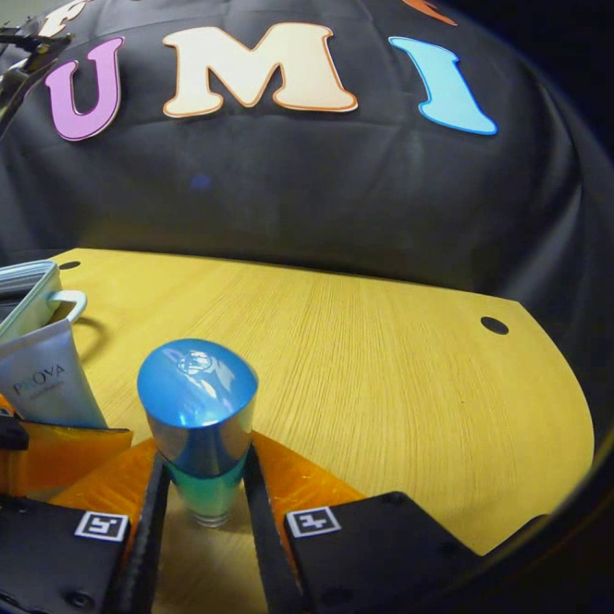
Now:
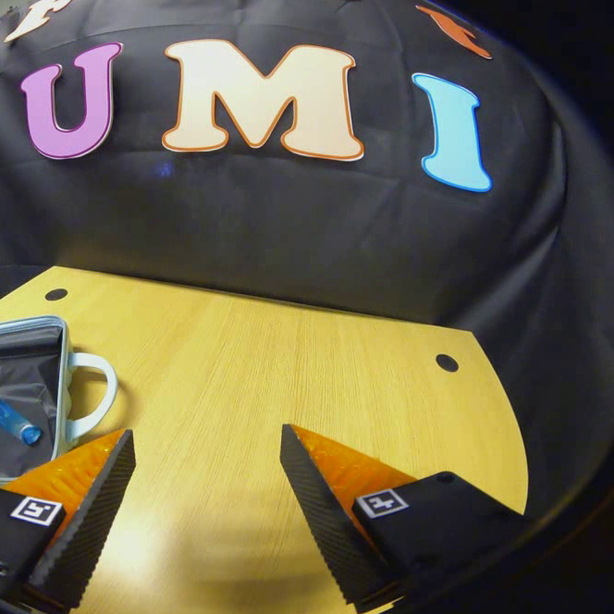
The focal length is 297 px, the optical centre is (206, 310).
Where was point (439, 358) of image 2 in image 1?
[485, 320]
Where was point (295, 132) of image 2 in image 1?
[286, 90]
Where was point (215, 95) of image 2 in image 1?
[208, 68]
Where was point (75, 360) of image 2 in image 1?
[57, 295]
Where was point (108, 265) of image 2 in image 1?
[122, 238]
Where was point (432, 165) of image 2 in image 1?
[429, 110]
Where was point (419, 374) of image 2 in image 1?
[461, 333]
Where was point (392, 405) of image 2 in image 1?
[427, 360]
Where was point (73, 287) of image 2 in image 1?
[87, 259]
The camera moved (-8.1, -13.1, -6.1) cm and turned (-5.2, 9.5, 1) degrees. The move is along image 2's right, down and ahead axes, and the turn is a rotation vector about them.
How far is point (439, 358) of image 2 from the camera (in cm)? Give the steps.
Match in image 1: (485, 320)
Lens distortion: too large to triangulate
Depth ~ 45.4 cm
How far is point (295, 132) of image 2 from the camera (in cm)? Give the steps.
Match in image 1: (286, 90)
Lens distortion: too large to triangulate
Depth ~ 41.6 cm
